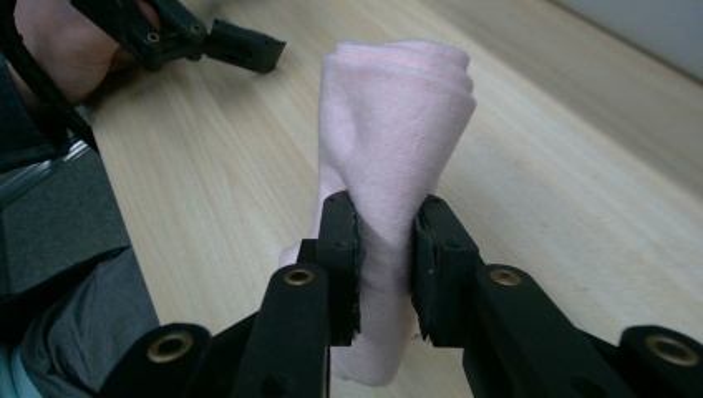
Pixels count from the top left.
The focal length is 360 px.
quick check: pixel [606, 315] or the folded pink cloth at [398, 141] closer to cam? Answer: folded pink cloth at [398, 141]
Quick one: depth of pixel [372, 143]? [cm] Number only. Answer: 8.7
Figure out whether pixel [118, 176] or pixel [551, 53] is nearer the camera. Answer: pixel [551, 53]
Pixel [667, 75] closer than pixel [58, 312]? Answer: yes
More than 18 centimeters between the camera and pixel [80, 322]? Answer: yes
